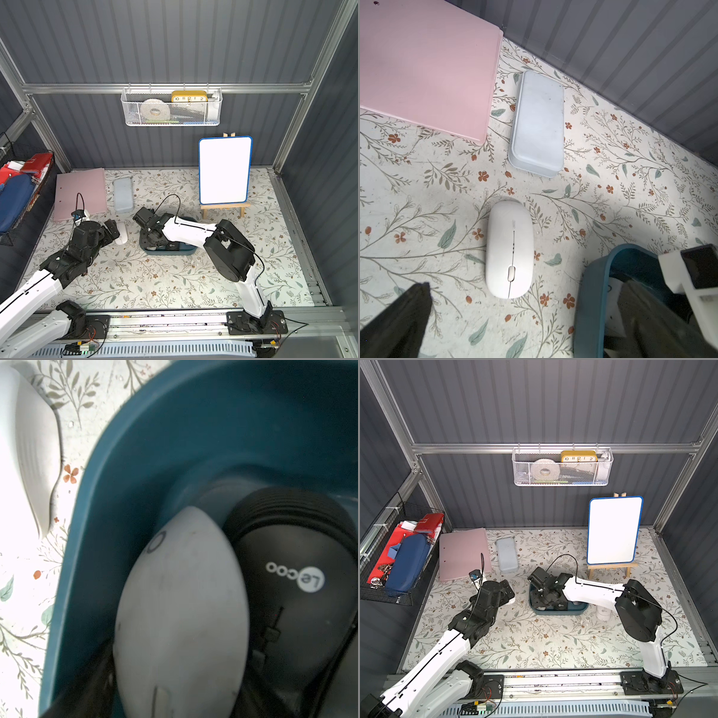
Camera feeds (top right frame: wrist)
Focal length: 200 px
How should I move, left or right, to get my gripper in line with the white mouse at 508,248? left
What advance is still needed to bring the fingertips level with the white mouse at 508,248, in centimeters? 11.3 centimeters
